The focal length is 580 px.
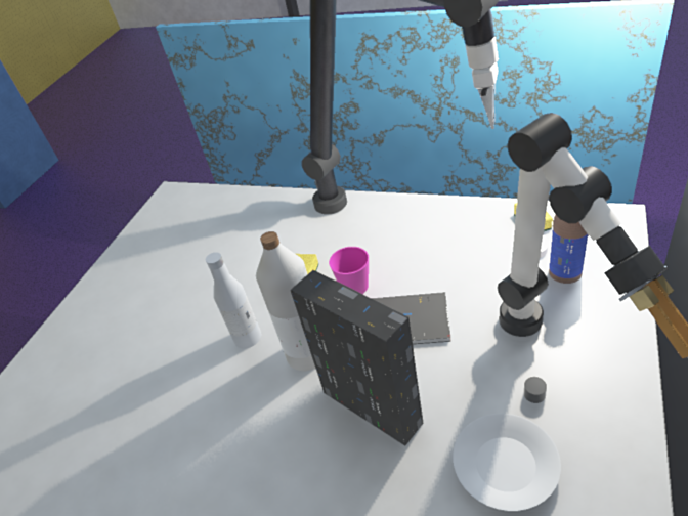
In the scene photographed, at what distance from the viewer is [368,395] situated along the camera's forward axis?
967mm

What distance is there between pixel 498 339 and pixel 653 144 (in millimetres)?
1847

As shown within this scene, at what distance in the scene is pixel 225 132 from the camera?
1.879 metres

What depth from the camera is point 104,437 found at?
1.113m

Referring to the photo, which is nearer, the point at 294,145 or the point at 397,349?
the point at 397,349

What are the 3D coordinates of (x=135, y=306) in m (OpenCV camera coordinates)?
(-0.486, 0.114, 1.371)

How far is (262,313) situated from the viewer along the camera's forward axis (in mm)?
1285

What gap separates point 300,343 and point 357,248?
0.901 ft

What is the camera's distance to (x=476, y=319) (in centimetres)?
117.1

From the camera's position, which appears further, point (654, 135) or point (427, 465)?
point (654, 135)

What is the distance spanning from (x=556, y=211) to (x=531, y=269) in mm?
149

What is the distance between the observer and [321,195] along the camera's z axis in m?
1.489

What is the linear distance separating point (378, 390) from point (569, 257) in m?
0.500

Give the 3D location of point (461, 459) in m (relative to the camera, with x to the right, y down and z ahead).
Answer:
(0.190, 0.326, 0.945)

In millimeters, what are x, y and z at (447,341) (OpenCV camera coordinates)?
(204, 164, 1142)

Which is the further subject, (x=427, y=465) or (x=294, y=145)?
(x=294, y=145)

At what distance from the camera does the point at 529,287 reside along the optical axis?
41.33 inches

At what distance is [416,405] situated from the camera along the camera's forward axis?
968 mm

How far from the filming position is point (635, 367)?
1.032 m

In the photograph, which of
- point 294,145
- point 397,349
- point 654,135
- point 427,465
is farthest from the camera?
point 654,135

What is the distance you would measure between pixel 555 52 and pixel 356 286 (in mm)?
751

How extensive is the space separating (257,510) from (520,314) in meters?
0.583

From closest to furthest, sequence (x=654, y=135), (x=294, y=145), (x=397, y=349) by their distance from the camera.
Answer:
(x=397, y=349)
(x=294, y=145)
(x=654, y=135)
